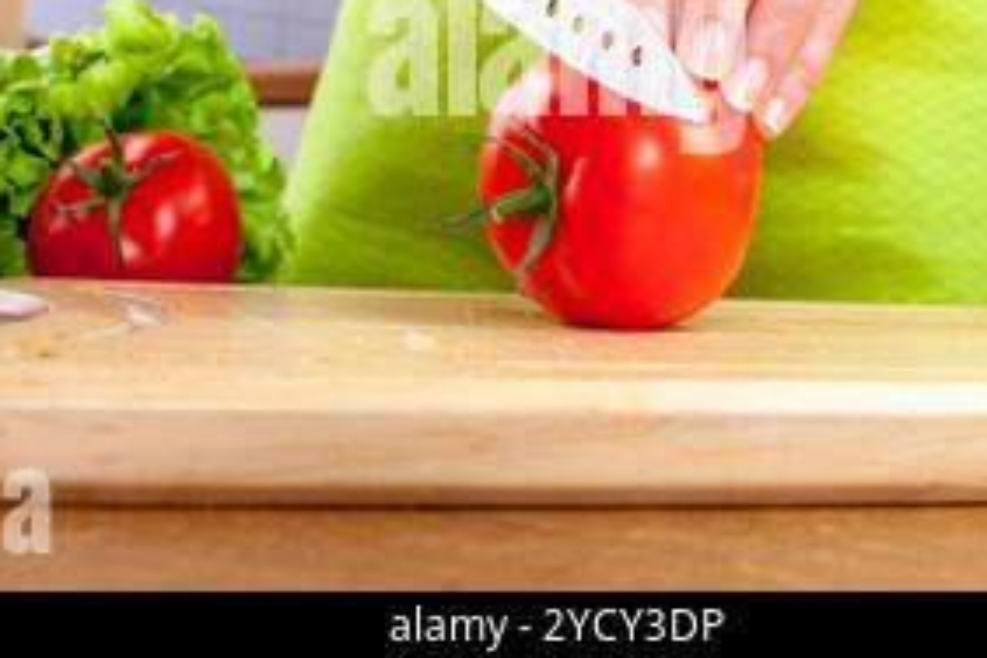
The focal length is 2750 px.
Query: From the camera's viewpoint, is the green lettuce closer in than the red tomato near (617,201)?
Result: no
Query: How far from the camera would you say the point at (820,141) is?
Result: 105.3 centimetres
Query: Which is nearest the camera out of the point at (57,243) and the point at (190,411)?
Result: the point at (190,411)
